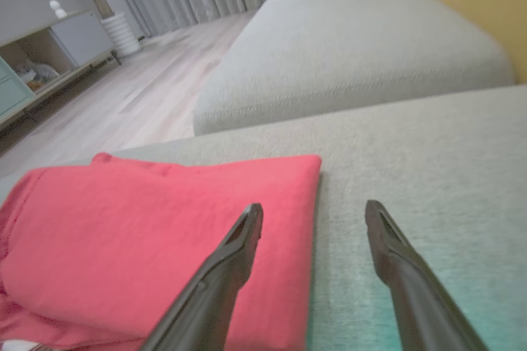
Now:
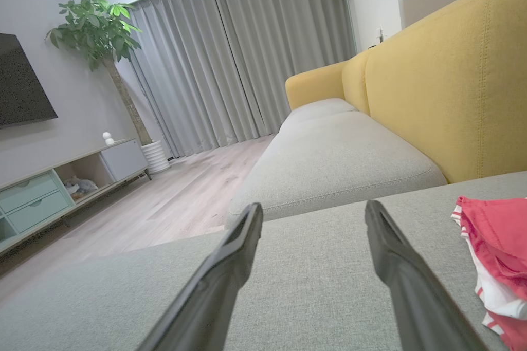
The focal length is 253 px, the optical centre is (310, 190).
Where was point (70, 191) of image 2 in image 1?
[25, 79]
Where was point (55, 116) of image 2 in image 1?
out of view
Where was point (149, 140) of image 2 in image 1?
[110, 11]
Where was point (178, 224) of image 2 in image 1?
[153, 120]
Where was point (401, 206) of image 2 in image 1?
[484, 116]
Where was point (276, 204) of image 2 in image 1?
[262, 99]
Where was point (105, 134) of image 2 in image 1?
[53, 4]
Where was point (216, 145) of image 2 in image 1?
[194, 20]
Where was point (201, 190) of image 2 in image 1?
[178, 79]
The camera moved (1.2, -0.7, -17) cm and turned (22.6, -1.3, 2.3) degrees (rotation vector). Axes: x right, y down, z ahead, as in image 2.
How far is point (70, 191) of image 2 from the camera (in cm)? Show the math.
In image 1: (25, 79)
Lens distortion: too large to triangulate
Depth by eye ~ 207.1 cm
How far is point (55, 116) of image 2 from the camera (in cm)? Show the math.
In image 1: out of view, so can't triangulate
Depth by eye ~ 216.8 cm
